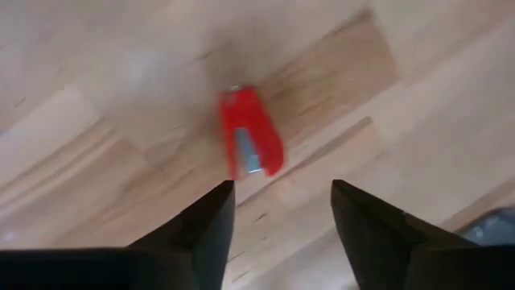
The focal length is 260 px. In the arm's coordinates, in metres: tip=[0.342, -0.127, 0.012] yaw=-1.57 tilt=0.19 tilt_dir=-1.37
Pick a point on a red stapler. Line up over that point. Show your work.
Red stapler: pixel (249, 132)
Where the gripper would land: (274, 167)
Error right in the image ≈ -0.015 m
Error up in the image ≈ 0.024 m
Image right, in the arm's axes = (cos(yaw), sin(yaw)) = (cos(-1.57), sin(-1.57)) = (0.001, -1.000)
Image up, in the arm's axes = (-sin(yaw), cos(yaw)) = (1.000, 0.001)
Move = error right × image right + error up × image up = -0.015 × (0.001, -1.000) + 0.024 × (1.000, 0.001) = (0.024, 0.015) m
New position = tip + move = (0.342, -0.127) + (0.024, 0.015) = (0.366, -0.112) m
Distance to move = √(0.024² + 0.015²) = 0.028 m
Already lined up (within 0.02 m)? 0.028 ≥ 0.02, so no
